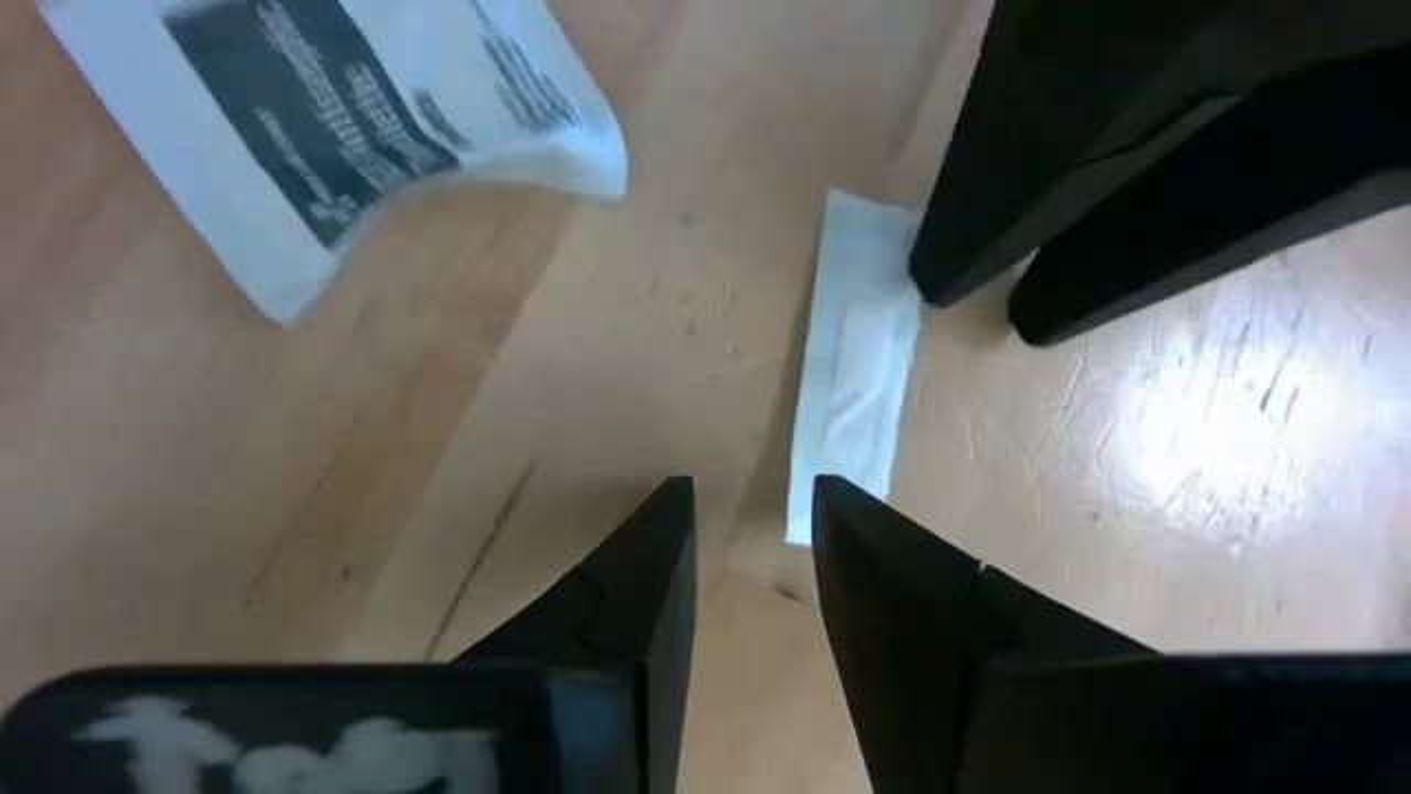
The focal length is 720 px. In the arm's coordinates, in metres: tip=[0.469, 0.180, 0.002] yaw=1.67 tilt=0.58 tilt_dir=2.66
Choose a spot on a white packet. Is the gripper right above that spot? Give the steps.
White packet: pixel (292, 102)
Spot straight below the gripper: (753, 512)
Offset right in the picture ≈ -0.068 m
Offset up in the picture ≈ 0.054 m
Picture right, in the arm's axes = (cos(yaw), sin(yaw)) = (cos(1.67), sin(1.67)) = (-0.099, 0.995)
Picture up, in the arm's axes = (-sin(yaw), cos(yaw)) = (-0.995, -0.099)
Move = offset right × picture right + offset up × picture up = -0.068 × (-0.099, 0.995) + 0.054 × (-0.995, -0.099) = (-0.047, -0.073) m
Goal = tip + move = (0.469, 0.180) + (-0.047, -0.073) = (0.422, 0.107) m
Length of the move = √((-0.047)² + (-0.073)²) = 0.087 m
Lined up (within 0.02 m)? 0.087 ≥ 0.02, so no
